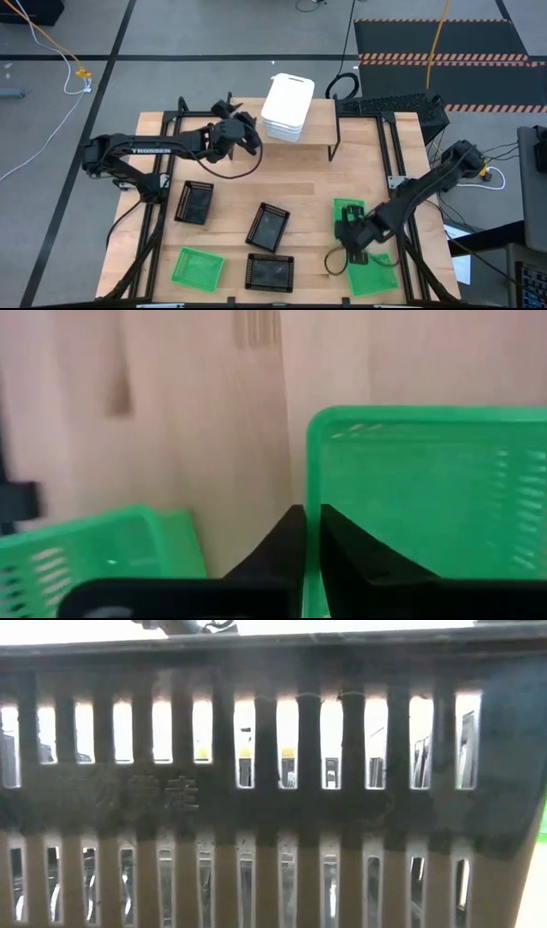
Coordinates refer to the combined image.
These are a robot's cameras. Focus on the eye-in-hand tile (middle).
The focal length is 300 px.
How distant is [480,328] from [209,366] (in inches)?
6.04

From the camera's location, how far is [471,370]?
159 millimetres

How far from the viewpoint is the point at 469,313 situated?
0.16 m

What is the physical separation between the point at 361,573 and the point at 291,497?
12.3 centimetres

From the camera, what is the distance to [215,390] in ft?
0.61

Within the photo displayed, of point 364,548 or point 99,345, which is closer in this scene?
point 364,548

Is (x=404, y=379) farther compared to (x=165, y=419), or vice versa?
(x=165, y=419)

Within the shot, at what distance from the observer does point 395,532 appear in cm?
16.2

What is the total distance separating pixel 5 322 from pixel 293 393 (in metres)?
0.20

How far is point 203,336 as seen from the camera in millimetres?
184

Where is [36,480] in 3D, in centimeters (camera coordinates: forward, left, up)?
(21.0, 16.5, -1.1)

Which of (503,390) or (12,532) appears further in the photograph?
(12,532)

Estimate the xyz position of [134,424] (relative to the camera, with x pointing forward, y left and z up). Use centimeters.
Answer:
(19.7, 9.1, 2.6)

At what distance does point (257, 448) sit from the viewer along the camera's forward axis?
18.4cm

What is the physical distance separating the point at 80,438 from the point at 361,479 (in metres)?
0.18

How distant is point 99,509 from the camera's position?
0.21 meters

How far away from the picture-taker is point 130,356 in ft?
0.63
